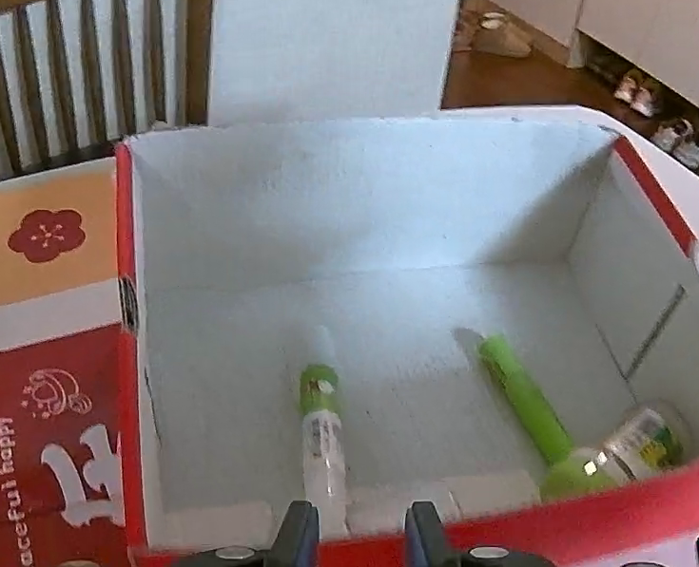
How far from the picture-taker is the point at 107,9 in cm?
104.5

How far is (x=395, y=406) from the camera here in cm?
36.6

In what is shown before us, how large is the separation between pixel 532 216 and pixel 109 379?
26.5 centimetres

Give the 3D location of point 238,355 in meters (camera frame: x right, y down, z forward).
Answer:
(-0.060, 0.038, 0.378)

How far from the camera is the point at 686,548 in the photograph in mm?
321

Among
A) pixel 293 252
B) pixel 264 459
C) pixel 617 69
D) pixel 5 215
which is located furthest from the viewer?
pixel 617 69

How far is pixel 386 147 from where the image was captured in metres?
0.369

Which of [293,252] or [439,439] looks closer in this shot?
[439,439]

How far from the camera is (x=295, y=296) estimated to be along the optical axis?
0.413 metres

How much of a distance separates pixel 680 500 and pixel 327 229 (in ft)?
0.771

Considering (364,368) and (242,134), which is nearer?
(242,134)

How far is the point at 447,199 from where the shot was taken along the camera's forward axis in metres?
0.403

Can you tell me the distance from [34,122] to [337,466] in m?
0.998

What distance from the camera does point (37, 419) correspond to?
33.9 cm

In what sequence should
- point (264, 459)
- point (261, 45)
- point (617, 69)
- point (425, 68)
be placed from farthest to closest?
1. point (617, 69)
2. point (425, 68)
3. point (261, 45)
4. point (264, 459)

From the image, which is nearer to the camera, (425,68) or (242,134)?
(242,134)

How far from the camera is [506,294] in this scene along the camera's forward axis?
43.4cm

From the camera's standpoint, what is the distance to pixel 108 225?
1.537 ft

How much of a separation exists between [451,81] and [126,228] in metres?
2.377

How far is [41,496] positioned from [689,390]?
0.330m

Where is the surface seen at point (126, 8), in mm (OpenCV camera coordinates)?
(-358, -452, 1055)

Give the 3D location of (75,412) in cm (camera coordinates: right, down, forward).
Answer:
(-14.3, 6.5, 34.7)

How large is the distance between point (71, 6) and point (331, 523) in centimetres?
101.3
